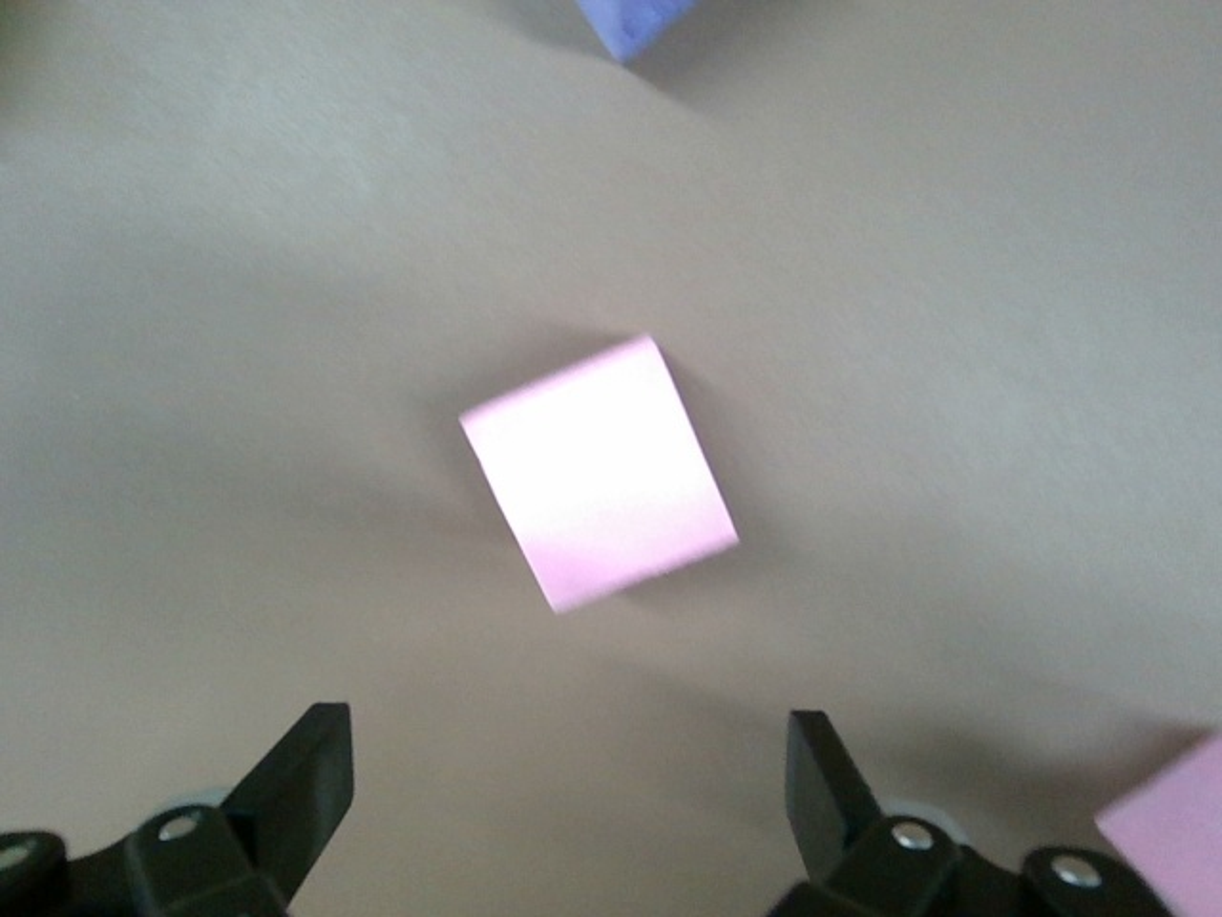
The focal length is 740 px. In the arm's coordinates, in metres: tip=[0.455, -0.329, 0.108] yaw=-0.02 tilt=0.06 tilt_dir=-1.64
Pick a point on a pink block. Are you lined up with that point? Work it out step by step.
Pink block: at (592, 459)
Going straight down, the gripper lands at: (590, 588)
Gap right in the picture ≈ 0.005 m
Gap up in the picture ≈ 0.057 m
Picture right, in the arm's axes = (cos(yaw), sin(yaw)) = (cos(-0.02), sin(-0.02)) = (1.000, -0.020)
Picture up, in the arm's axes = (-sin(yaw), cos(yaw)) = (0.020, 1.000)
Move = gap right * picture right + gap up * picture up = 0.005 * (1.000, -0.020) + 0.057 * (0.020, 1.000) = (0.006, 0.057) m
New position = tip + move = (0.455, -0.329) + (0.006, 0.057) = (0.461, -0.272) m
Length of the move = sqrt(0.006^2 + 0.057^2) = 0.057 m
Lined up (within 0.02 m)? 0.057 >= 0.02, so no
